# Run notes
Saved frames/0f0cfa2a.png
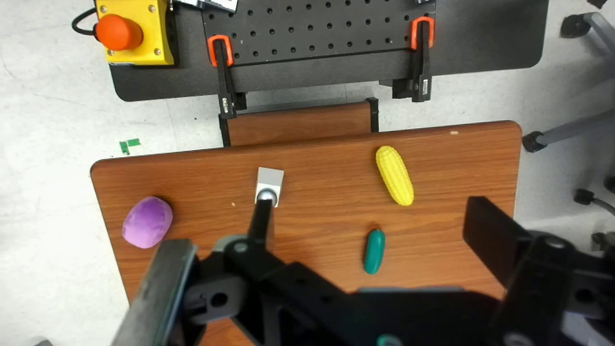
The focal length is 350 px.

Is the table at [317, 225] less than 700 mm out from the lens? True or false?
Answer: true
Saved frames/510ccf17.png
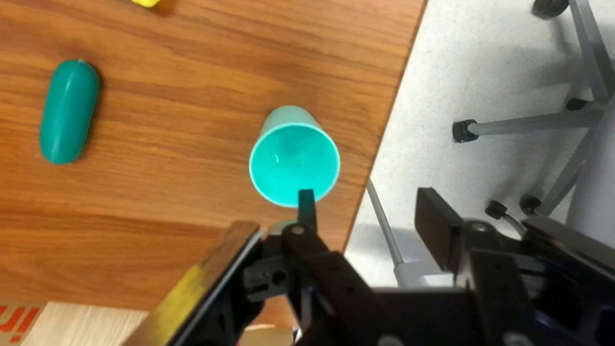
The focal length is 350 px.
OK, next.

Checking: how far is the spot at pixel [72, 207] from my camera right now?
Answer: 267 mm or so.
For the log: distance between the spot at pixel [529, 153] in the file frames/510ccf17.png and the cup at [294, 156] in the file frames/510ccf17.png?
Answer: Close to 1174 mm.
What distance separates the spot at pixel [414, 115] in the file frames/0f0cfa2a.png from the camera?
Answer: Looks like 1258 mm.
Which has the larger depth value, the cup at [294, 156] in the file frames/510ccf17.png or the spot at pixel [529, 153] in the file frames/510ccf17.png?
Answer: The spot at pixel [529, 153] in the file frames/510ccf17.png sits farther back.
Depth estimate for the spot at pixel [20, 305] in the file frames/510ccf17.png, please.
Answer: The camera is 293 mm from the spot at pixel [20, 305] in the file frames/510ccf17.png.
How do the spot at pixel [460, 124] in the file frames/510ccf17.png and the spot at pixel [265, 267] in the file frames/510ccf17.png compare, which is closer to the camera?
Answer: The spot at pixel [265, 267] in the file frames/510ccf17.png is closer to the camera.
